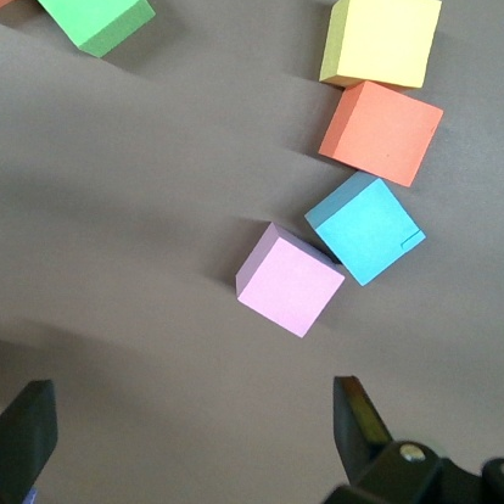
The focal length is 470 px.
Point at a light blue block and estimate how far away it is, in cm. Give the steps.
Pixel: (360, 220)
Edges: (336, 189), (393, 261)
Size in the image = √((393 - 336)² + (261 - 189)²) = 92 px
Physical size ≈ 7.4 cm
Distance from the camera = focal length × physical size / size in the image = 470 × 7.4 / 92 = 37.8 cm
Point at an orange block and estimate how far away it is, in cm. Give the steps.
Pixel: (382, 129)
Edges: (365, 170), (396, 92)
Size in the image = √((396 - 365)² + (170 - 92)²) = 84 px
Physical size ≈ 5.9 cm
Distance from the camera = focal length × physical size / size in the image = 470 × 5.9 / 84 = 33.0 cm
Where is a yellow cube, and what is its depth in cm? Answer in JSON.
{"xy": [382, 29], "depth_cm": 32.5}
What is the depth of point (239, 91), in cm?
39.2
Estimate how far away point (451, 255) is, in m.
0.416
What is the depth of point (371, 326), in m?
0.428
